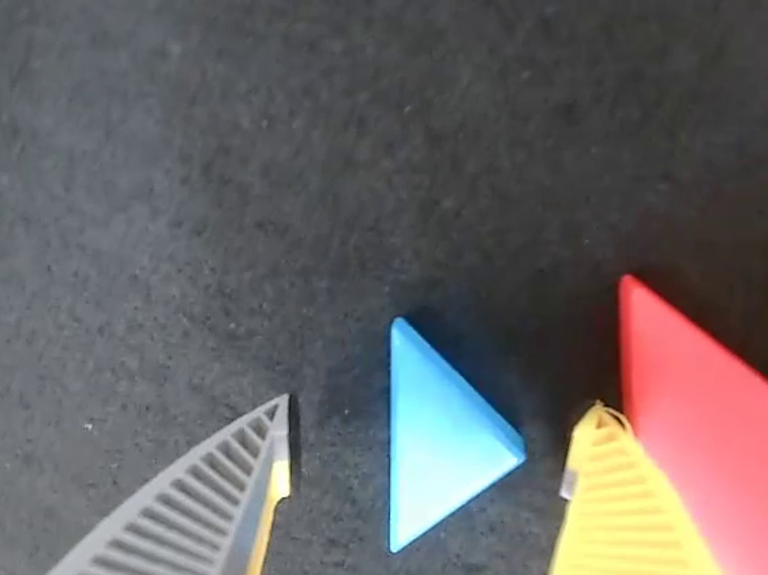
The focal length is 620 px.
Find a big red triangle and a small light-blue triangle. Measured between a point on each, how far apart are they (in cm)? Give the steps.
Big red triangle: at (710, 435), depth ≈ 10.2 cm
Small light-blue triangle: at (444, 435), depth ≈ 11.4 cm
Gap across the image ≈ 4.1 cm
Depth gap = 11.4 - 10.2 = 1.2 cm
Distance = sqrt(gap across the image^2 + depth gap^2) = sqrt(4.1^2 + 1.2^2) = 4.3 cm
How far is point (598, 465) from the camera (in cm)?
10.0
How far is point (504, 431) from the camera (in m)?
0.112
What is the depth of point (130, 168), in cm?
11.5
